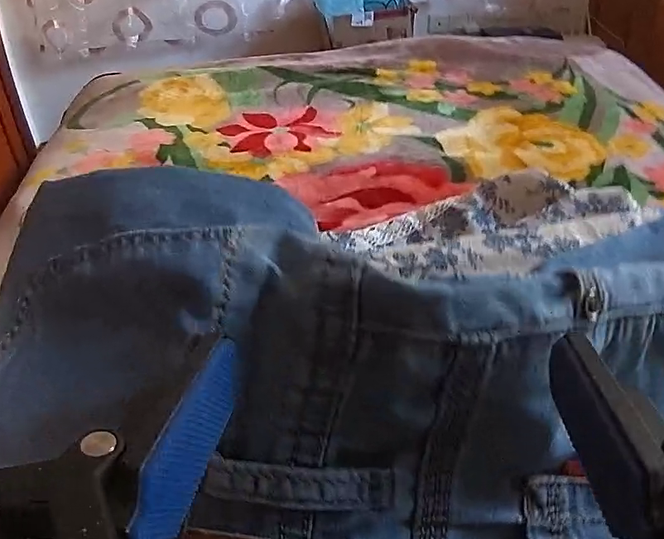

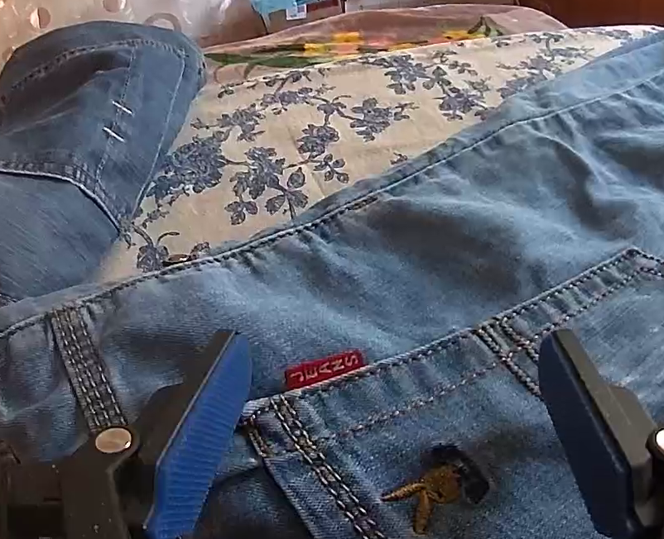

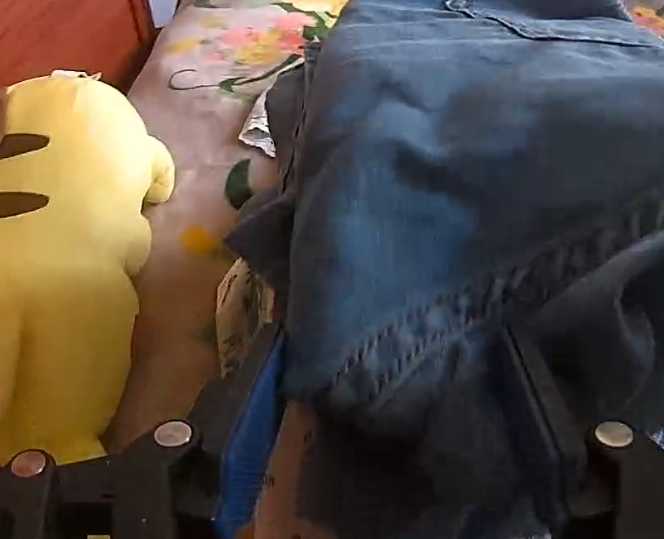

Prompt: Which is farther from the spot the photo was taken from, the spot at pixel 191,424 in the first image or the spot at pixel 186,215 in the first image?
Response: spot at pixel 186,215 in the first image

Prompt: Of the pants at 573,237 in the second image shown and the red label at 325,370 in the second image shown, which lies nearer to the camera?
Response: red label

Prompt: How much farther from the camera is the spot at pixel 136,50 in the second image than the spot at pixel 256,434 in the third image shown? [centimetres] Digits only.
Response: 17.9

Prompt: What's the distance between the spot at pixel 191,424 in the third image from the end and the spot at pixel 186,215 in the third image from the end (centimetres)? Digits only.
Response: 13.6

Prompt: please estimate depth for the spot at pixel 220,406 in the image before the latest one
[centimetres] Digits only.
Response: 10.1

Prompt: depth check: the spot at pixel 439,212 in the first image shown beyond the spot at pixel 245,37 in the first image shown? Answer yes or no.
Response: No.

